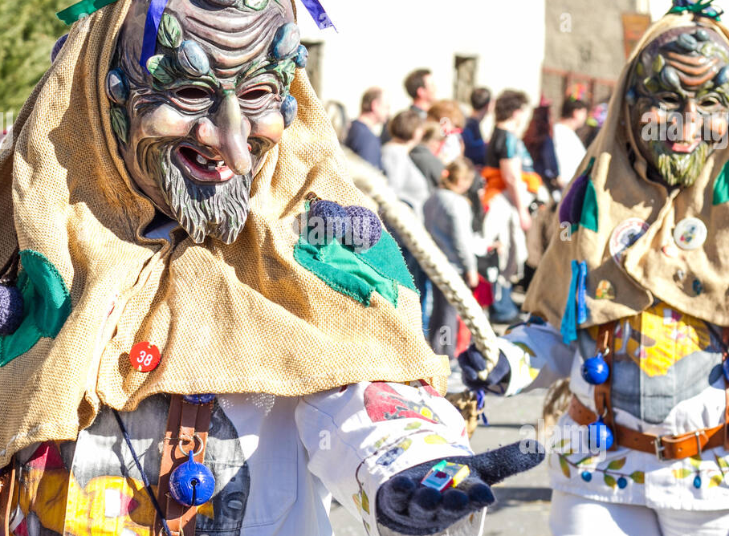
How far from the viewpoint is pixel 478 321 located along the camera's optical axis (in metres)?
2.82

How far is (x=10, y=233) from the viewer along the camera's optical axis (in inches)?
86.8

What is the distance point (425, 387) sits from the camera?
206 centimetres

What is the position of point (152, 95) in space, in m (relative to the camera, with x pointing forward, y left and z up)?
(2.05, 0.34, 0.28)

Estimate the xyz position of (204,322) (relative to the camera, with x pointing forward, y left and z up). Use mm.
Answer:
(2044, 257, -88)

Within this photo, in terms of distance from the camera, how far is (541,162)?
32.6 feet

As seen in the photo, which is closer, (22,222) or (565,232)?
(22,222)

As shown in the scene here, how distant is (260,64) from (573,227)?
167 cm

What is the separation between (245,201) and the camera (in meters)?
2.06

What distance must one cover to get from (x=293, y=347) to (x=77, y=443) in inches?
14.7

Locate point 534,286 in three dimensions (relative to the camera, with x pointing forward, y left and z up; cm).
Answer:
(365, -48, -5)

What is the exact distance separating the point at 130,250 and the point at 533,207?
7.12m

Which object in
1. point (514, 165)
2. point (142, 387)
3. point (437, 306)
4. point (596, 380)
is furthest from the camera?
point (514, 165)

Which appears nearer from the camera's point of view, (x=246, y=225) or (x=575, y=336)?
(x=246, y=225)

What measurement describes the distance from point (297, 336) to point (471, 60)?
12.7 metres

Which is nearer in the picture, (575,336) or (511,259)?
(575,336)

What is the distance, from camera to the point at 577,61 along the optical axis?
1994 centimetres

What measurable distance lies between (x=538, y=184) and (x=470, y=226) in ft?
5.99

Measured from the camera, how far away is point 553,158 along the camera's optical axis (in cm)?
987

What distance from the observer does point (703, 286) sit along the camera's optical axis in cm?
332

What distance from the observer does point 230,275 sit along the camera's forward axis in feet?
6.83

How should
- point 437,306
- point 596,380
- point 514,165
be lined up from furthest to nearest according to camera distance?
point 514,165
point 437,306
point 596,380

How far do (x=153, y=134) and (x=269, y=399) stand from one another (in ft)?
1.52
